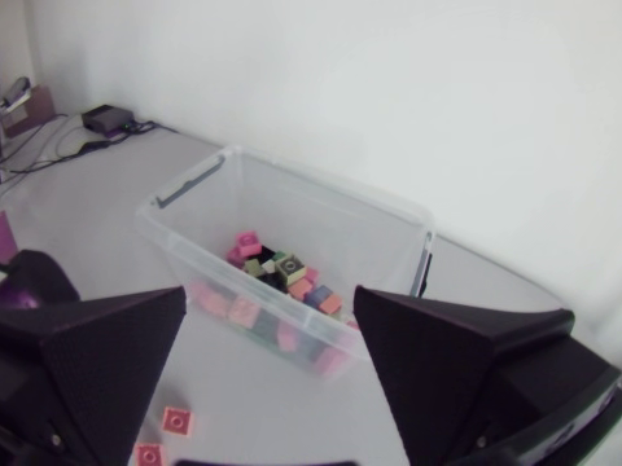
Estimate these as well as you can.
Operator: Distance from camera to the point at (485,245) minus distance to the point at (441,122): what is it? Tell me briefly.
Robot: Estimated 80 millimeters.
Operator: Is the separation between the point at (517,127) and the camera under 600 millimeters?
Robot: Yes.
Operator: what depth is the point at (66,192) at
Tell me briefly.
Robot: Approximately 539 millimeters.
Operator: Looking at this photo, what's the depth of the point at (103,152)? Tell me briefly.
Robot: That's 684 millimeters.
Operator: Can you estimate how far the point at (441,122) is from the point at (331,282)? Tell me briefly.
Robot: About 327 millimeters, straight-line.
